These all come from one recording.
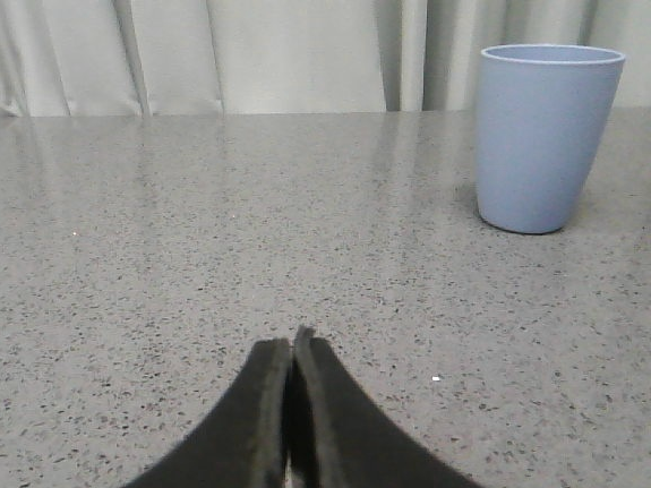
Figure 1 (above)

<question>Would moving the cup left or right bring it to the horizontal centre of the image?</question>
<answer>left</answer>
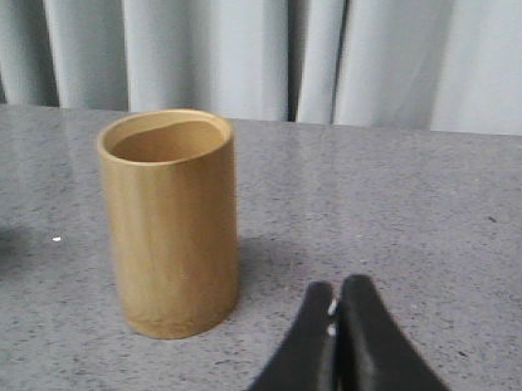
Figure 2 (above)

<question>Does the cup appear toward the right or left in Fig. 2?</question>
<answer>left</answer>
